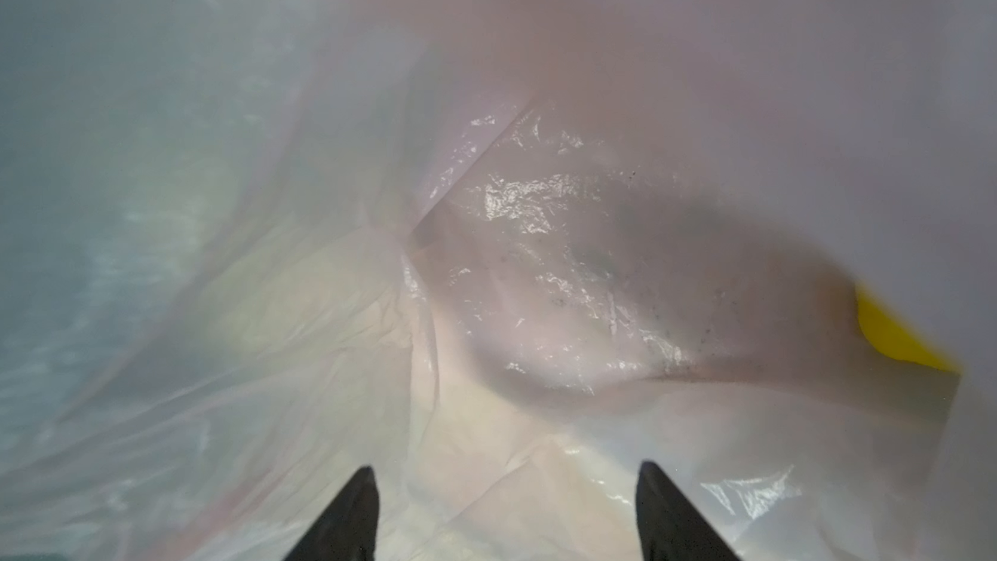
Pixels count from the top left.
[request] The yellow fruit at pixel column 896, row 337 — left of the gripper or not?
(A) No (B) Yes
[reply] A
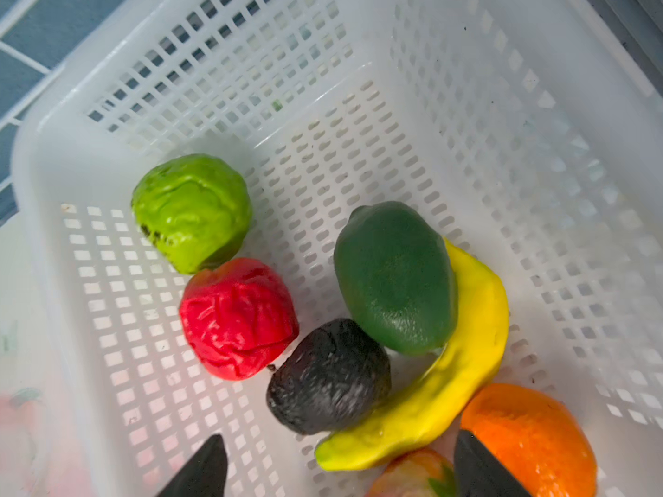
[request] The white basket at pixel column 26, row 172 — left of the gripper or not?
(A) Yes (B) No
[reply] A
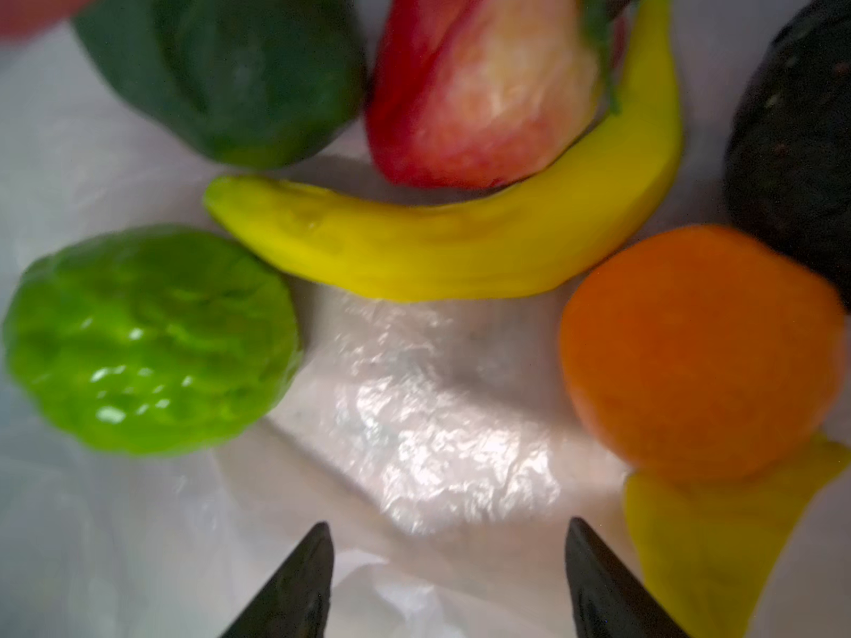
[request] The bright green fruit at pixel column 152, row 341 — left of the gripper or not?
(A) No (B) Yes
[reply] B
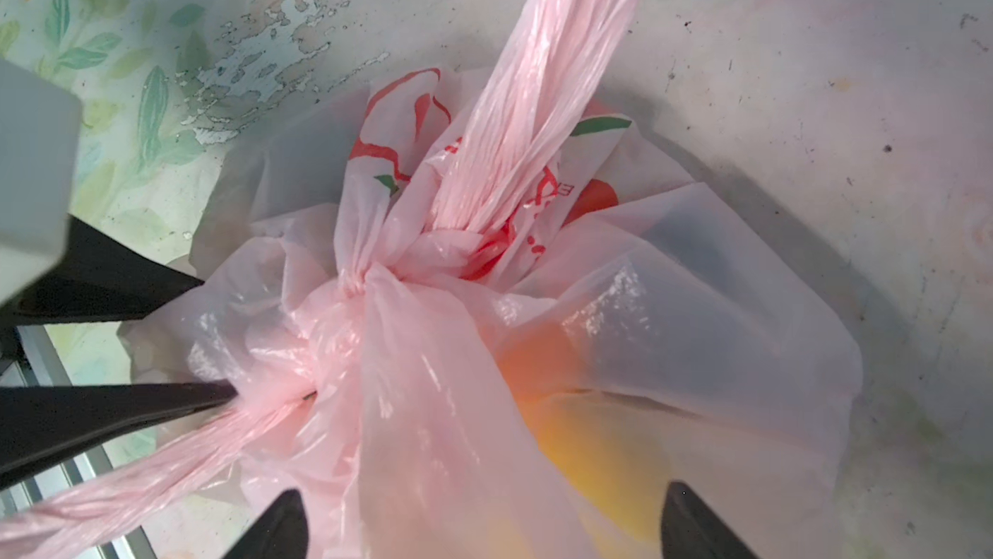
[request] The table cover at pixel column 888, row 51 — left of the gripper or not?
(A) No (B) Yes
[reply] A
